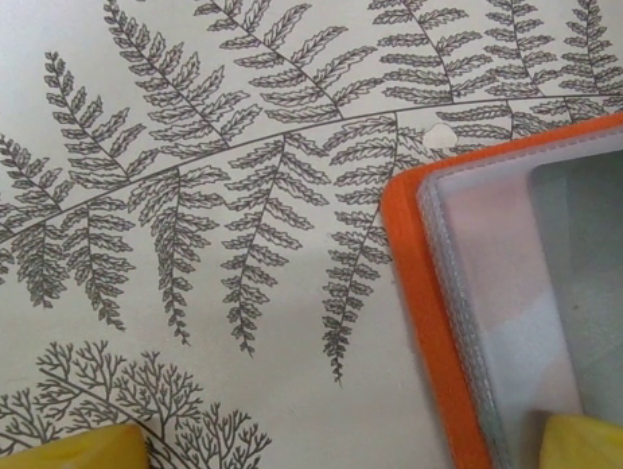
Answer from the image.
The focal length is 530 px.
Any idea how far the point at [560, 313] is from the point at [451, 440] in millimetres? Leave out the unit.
31
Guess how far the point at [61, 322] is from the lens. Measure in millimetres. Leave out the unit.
103
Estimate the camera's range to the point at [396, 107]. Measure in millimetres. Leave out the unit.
114
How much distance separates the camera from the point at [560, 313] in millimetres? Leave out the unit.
96
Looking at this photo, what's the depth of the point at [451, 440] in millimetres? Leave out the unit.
96
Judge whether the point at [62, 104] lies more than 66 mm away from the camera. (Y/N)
Y
